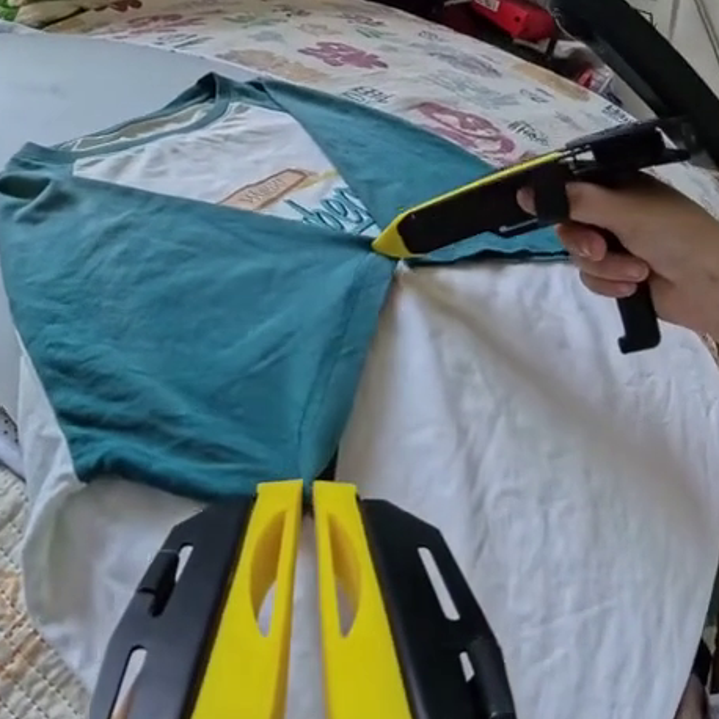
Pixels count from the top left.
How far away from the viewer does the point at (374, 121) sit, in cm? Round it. 50 centimetres
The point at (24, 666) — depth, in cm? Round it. 15 centimetres
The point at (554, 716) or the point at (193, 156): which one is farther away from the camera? The point at (193, 156)
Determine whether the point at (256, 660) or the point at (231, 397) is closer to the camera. The point at (256, 660)
